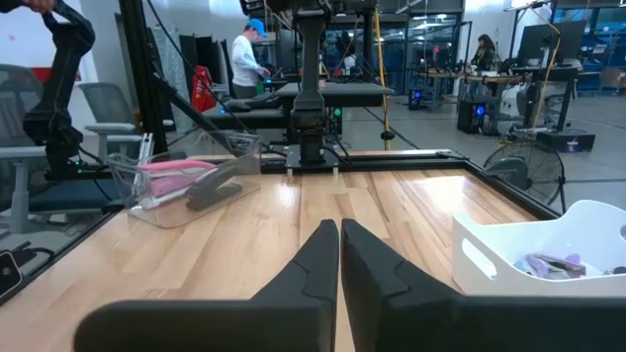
**Question:** As seen in the photo, which lies farther from the camera: the spot at pixel column 268, row 236 or the spot at pixel column 600, row 61?
**Answer:** the spot at pixel column 600, row 61

**Question:** How much distance separates the camera from the spot at pixel column 567, row 231? Round it.
**Answer:** 0.4 metres

**Question:** How far would I have to move to get from the spot at pixel column 609, row 92 to the spot at pixel column 599, row 57 in a straight line? Round it.
**Answer:** 0.7 metres

